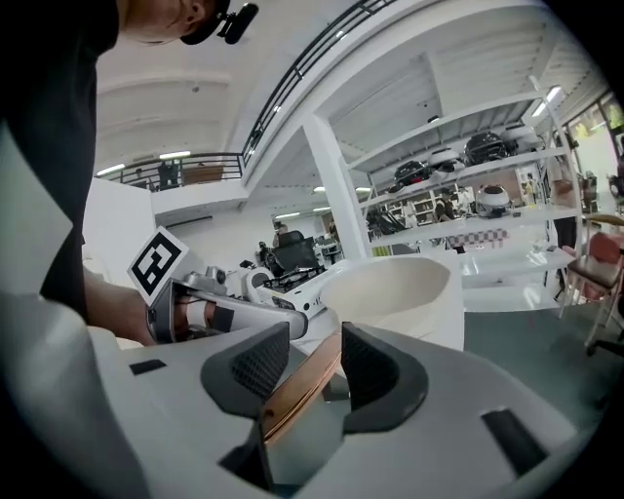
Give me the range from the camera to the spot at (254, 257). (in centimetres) 433.8 centimetres.
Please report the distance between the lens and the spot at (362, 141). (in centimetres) 248.0 centimetres.
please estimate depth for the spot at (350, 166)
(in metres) 1.330 metres.
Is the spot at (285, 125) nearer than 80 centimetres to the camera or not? No.
